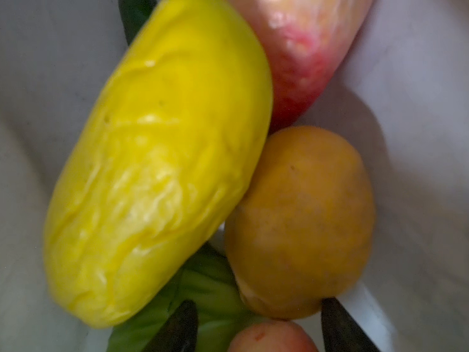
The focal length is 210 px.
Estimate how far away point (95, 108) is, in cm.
5.5
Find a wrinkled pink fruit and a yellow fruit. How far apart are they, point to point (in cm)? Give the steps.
Wrinkled pink fruit: at (305, 30), depth: about 5.8 cm
Yellow fruit: at (155, 177), depth: about 5.0 cm
Offset across the image: about 5.3 cm
Depth offset = 5.8 - 5.0 = 0.8 cm
Total distance = sqrt(offset across the image^2 + depth offset^2) = sqrt(5.3^2 + 0.8^2) = 5.4 cm
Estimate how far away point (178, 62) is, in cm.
4.8
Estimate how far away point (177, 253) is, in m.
0.062
